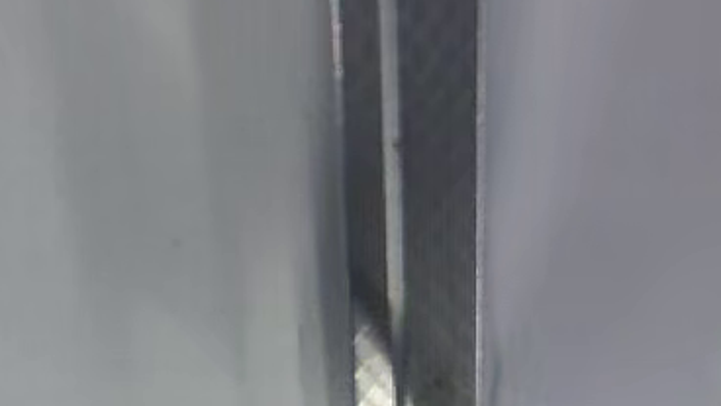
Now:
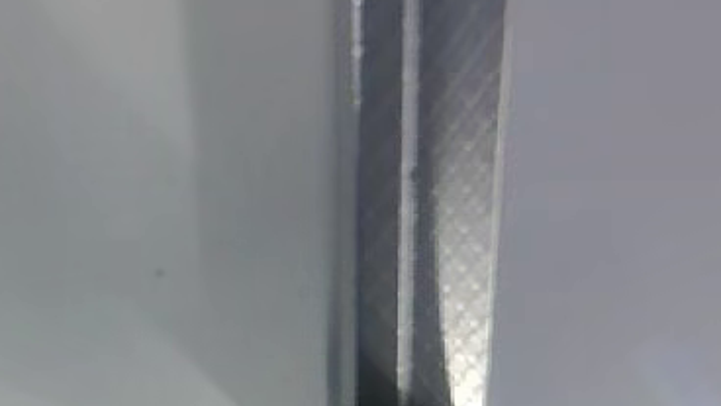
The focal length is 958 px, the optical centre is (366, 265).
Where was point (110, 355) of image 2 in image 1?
[131, 338]
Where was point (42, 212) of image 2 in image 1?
[68, 207]
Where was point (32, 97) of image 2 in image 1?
[57, 103]
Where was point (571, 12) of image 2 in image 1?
[533, 14]
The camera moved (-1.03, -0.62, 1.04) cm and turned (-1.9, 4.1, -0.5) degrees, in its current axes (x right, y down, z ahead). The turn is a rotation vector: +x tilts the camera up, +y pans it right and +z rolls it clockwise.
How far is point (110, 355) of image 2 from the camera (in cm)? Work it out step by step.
In image 1: (131, 338)
Lens distortion: small
Without the rotation = (131, 338) rotated by (1.9, -4.1, 0.5) degrees = (57, 305)
Shift in x = 57 − 110 = -53 px
Pixels from centre = 57 − 366 = -309 px
Depth = (focal length × move right − pixels from centre × move ahead) / shift = (958 × (-1.03) − (-309) × 1.04) / (-53) = (-986.74 − (-321.36)) / (-53) = -665.38 / (-53) = 12.6 cm
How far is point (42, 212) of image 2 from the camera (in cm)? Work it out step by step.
In image 1: (68, 207)
Lens distortion: small
Without the rotation = (68, 207) rotated by (1.9, -4.1, 0.5) degrees = (-9, 170)
Shift in x = -9 − 42 = -51 px
Pixels from centre = -9 − 366 = -375 px
Depth = (focal length × move right − pixels from centre × move ahead) / shift = (958 × (-1.03) − (-375) × 1.04) / (-51) = (-986.74 − (-390)) / (-51) = -596.74 / (-51) = 11.7 cm
